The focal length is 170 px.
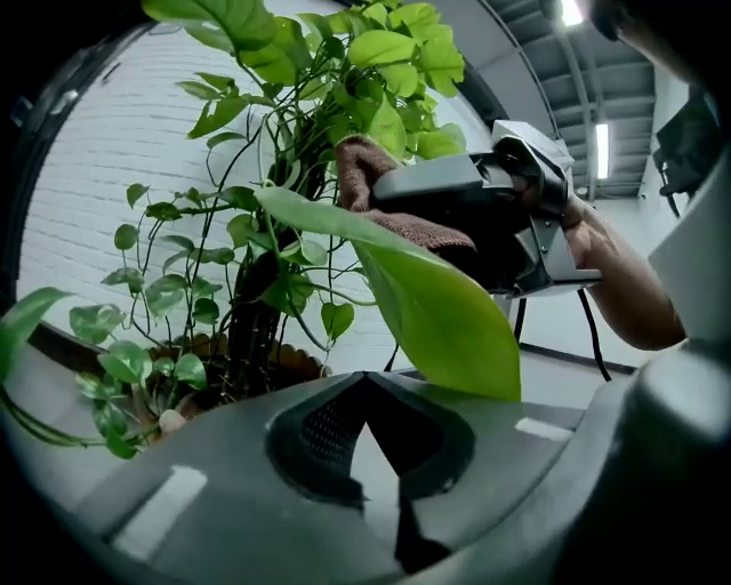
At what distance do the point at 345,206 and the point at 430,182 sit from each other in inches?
2.47

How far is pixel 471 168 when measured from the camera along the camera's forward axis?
0.090 meters

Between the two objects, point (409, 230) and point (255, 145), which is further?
point (255, 145)

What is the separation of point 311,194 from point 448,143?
0.307 m

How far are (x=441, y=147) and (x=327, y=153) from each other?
238mm

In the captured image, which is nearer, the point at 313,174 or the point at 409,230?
the point at 409,230

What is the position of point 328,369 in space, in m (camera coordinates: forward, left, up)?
(0.385, 0.092, -0.187)

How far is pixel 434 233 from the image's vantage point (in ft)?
0.299

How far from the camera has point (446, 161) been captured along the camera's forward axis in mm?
97

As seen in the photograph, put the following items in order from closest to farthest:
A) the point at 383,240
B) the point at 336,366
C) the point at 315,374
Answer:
the point at 383,240
the point at 315,374
the point at 336,366

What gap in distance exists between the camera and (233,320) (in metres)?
0.252

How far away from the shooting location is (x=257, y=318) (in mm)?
267

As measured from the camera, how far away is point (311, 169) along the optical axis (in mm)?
282

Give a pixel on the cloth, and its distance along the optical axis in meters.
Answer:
(363, 171), 0.120 meters

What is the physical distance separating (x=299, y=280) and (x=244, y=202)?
0.533 feet

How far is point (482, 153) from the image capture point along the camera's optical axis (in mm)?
92

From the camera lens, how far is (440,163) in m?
0.098

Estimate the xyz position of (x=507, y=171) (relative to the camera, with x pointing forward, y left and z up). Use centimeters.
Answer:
(9.0, -10.2, 8.7)

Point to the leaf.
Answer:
(440, 307)
